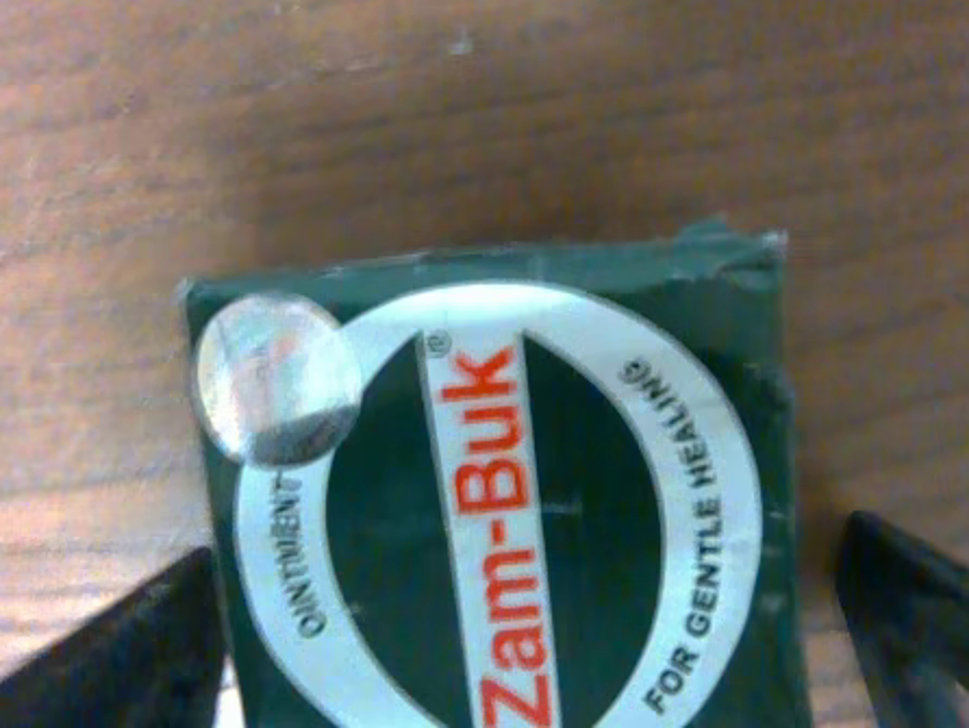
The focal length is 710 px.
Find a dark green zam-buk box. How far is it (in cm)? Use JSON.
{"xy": [513, 566], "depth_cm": 7.4}
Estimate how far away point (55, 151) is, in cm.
9.5
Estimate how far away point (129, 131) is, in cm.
9.4
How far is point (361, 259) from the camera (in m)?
0.10
